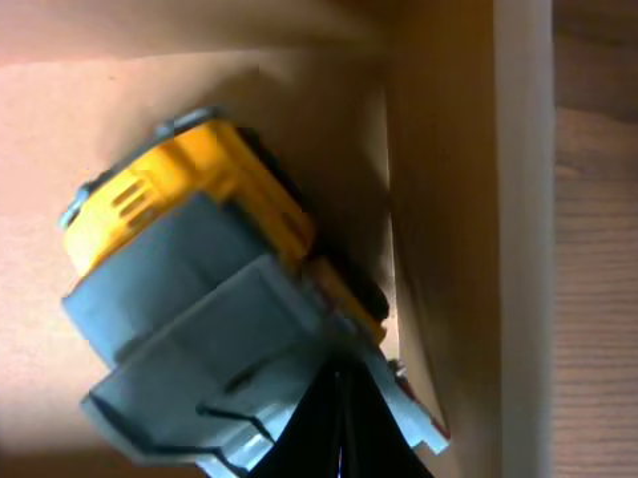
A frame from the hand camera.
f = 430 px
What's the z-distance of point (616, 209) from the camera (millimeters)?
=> about 157 mm
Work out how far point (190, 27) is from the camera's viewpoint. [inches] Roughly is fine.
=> about 5 in
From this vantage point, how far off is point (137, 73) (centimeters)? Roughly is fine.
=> about 14 cm
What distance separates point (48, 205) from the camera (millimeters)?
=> about 152 mm
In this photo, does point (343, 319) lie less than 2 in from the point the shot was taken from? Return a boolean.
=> false
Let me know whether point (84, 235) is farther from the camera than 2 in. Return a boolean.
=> true
